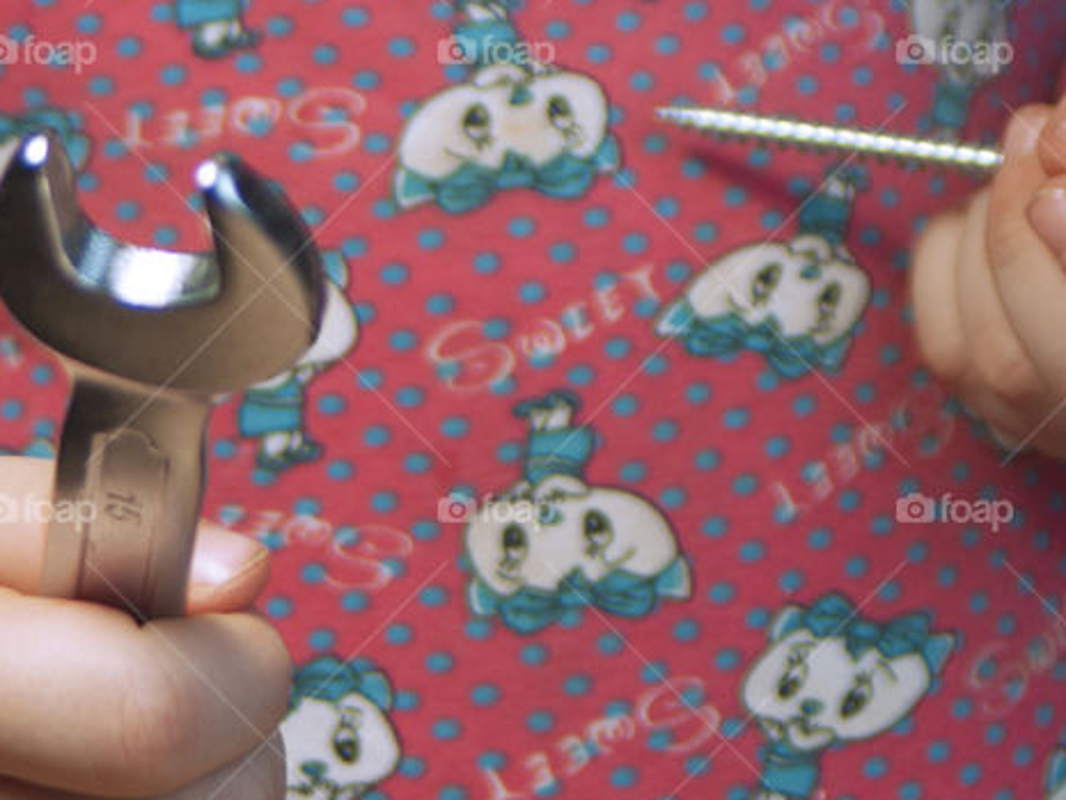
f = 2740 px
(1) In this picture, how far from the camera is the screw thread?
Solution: ~26.2 centimetres.
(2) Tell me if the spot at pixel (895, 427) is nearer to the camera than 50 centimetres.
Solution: Yes.
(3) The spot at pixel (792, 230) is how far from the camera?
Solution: ~28.5 centimetres.
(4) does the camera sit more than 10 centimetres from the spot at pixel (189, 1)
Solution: Yes.
